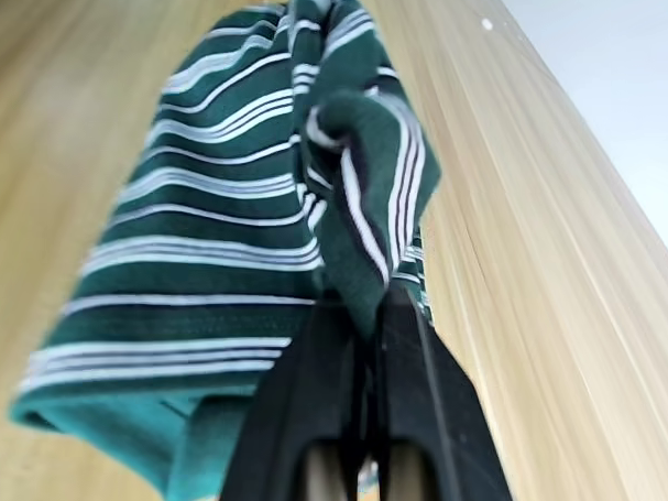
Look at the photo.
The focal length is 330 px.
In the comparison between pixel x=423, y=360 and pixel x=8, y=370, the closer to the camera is pixel x=423, y=360.
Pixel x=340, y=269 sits 6.9 cm from the camera.
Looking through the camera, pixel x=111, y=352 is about 10.6 cm away.
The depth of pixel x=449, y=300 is 26.0 cm.
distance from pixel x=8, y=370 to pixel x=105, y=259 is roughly 5.0 cm
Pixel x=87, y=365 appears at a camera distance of 10.4 cm.
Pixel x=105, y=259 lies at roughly 12.4 cm from the camera.
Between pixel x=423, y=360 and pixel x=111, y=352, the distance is 10.0 cm.
